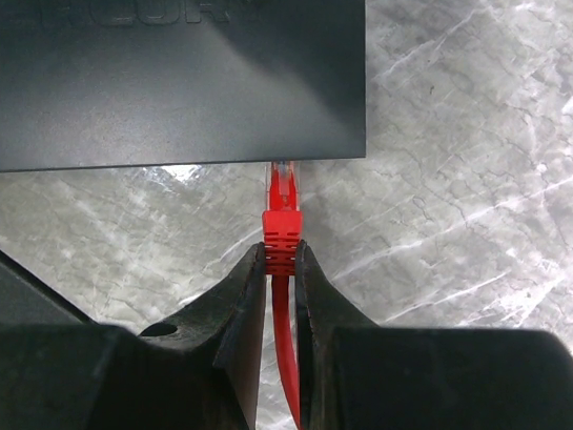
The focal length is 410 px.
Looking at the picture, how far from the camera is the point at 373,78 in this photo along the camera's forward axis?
158 mm

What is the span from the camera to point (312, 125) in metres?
0.136

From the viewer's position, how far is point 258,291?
11.5 cm

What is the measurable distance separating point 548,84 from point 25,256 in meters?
0.221

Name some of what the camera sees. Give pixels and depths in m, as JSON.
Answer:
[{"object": "red plug", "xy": [284, 219], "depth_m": 0.141}]

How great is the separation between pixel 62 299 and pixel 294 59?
13.5 cm

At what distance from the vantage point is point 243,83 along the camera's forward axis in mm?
131

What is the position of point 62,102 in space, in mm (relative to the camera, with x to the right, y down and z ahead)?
(-71, -36, 131)

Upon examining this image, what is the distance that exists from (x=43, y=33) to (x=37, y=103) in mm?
22

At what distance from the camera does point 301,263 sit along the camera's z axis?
0.124m

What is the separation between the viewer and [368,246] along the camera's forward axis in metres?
0.173

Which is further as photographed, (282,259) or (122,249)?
(122,249)

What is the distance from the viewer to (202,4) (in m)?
0.125

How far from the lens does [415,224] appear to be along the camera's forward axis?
17.1 centimetres

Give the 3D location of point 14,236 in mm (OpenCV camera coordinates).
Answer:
(-109, 8, 167)

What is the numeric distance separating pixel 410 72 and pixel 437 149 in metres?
0.033

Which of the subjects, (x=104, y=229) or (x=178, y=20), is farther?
(x=104, y=229)
